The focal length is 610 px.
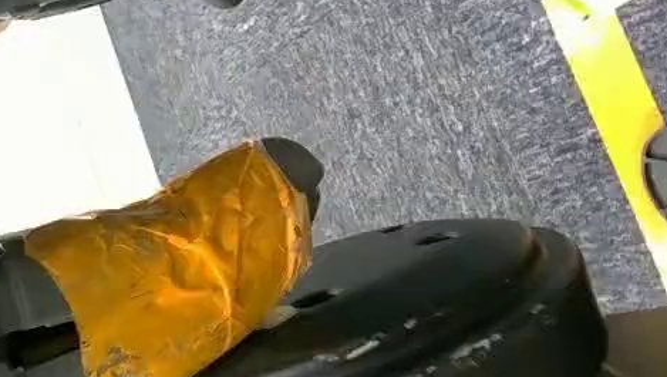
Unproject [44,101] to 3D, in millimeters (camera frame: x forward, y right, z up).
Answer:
(1302, -634, 191)

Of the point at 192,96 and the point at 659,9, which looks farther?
the point at 192,96

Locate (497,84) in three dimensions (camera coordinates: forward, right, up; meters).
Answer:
(0.701, 0.187, 0.120)

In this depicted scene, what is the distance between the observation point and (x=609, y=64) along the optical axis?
604 millimetres

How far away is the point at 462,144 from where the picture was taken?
760mm

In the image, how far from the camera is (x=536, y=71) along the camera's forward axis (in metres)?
0.662

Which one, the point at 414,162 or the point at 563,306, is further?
the point at 414,162

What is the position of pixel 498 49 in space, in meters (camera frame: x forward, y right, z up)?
(0.685, 0.185, 0.158)

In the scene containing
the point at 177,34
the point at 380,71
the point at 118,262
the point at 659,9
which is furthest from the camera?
the point at 177,34

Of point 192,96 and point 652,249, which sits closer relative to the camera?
point 652,249

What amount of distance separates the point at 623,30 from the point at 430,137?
274 mm

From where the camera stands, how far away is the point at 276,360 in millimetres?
97

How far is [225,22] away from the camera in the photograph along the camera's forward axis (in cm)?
103.4

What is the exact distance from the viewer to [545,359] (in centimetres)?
9.7

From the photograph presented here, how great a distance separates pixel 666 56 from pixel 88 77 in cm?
118.6

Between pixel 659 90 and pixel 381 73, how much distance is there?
1.143 feet

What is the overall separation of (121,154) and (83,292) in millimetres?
1418

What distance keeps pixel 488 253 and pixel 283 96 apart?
34.90 inches

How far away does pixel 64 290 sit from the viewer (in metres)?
0.087

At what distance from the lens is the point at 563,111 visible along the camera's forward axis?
2.144ft

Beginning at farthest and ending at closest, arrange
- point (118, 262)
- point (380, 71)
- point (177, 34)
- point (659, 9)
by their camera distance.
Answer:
point (177, 34), point (380, 71), point (659, 9), point (118, 262)

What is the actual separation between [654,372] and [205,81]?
1.068 m

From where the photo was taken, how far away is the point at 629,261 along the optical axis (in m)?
0.655
